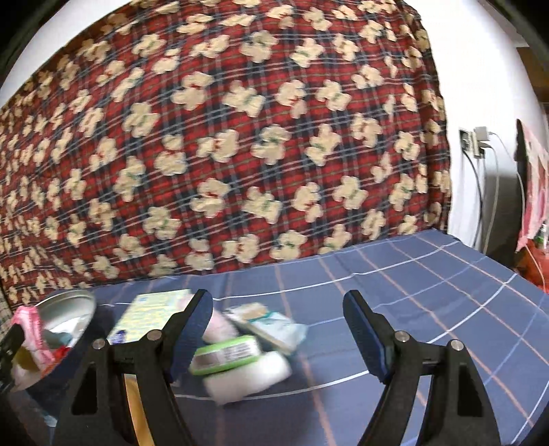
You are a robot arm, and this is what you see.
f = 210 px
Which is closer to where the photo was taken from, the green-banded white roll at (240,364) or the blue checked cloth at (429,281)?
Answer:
green-banded white roll
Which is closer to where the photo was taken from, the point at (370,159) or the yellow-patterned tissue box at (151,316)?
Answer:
yellow-patterned tissue box at (151,316)
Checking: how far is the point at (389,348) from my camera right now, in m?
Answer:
0.064
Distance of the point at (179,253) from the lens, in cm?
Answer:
39.6
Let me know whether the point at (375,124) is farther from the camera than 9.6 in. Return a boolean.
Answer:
True
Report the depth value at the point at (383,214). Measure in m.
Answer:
0.446
